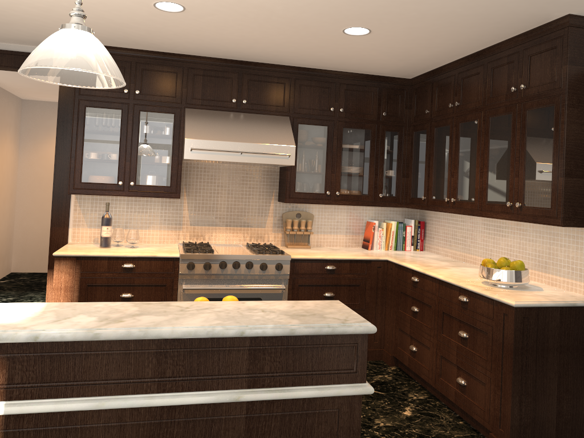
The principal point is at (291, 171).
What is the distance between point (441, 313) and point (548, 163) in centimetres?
128

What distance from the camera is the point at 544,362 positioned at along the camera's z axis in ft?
9.51

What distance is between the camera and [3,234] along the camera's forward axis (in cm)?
702

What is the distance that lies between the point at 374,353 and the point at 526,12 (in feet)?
9.82

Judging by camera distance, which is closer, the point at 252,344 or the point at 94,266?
the point at 252,344

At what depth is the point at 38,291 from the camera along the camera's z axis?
6.36 m

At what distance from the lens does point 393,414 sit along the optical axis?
338cm

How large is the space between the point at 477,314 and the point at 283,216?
211 cm

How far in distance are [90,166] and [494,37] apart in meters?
3.28

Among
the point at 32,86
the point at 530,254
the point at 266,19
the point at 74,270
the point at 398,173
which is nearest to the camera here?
the point at 266,19

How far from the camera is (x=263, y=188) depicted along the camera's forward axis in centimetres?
484

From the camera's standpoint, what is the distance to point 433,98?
447 centimetres

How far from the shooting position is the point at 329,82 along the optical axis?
4699 millimetres

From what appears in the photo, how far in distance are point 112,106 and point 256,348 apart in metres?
3.28

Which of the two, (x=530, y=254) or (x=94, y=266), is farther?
(x=94, y=266)

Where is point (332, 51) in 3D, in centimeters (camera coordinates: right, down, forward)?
(33, -96, 404)

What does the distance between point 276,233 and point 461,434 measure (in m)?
2.34

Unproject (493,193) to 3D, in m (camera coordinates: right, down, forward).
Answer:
(1.43, 0.16, 3.59)

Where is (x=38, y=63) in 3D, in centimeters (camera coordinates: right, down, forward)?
(-74, -31, 147)

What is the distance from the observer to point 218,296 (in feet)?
13.5

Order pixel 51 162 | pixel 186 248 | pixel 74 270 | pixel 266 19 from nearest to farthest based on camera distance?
pixel 266 19, pixel 74 270, pixel 186 248, pixel 51 162

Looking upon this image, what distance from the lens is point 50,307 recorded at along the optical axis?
5.06 feet

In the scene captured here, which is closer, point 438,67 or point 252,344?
point 252,344
